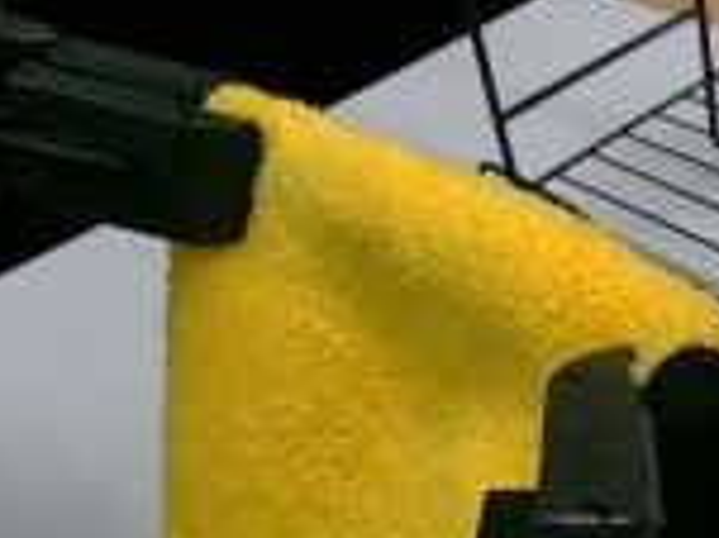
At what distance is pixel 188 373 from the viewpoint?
20.3cm

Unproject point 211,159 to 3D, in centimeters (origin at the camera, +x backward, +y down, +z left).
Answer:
(-18.8, -1.8, 2.3)

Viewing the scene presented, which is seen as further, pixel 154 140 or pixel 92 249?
pixel 92 249

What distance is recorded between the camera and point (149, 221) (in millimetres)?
194

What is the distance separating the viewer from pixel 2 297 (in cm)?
49.7

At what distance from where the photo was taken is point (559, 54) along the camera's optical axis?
54.8 cm

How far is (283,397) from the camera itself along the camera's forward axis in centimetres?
18.9

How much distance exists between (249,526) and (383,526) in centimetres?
3.3

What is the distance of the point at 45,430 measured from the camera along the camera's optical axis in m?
0.41

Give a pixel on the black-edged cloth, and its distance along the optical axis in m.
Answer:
(364, 416), 0.177 m

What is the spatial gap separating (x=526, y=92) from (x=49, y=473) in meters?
0.28

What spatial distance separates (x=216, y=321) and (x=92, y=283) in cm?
30.1

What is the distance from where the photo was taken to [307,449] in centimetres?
18.7

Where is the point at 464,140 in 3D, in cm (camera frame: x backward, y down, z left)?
(-50.2, -6.1, -5.2)

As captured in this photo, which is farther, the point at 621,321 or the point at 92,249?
the point at 92,249

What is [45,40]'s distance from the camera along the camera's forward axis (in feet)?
0.68

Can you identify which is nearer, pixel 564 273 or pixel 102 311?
pixel 564 273

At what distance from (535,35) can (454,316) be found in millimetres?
450
